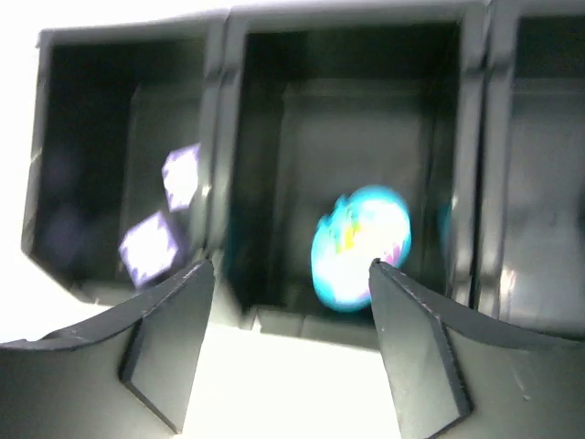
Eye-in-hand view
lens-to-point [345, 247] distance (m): 0.206
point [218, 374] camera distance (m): 0.259
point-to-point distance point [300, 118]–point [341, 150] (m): 0.037
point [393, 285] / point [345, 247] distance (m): 0.096
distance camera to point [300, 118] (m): 0.249
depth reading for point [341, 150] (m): 0.241
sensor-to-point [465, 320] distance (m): 0.082
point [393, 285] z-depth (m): 0.110
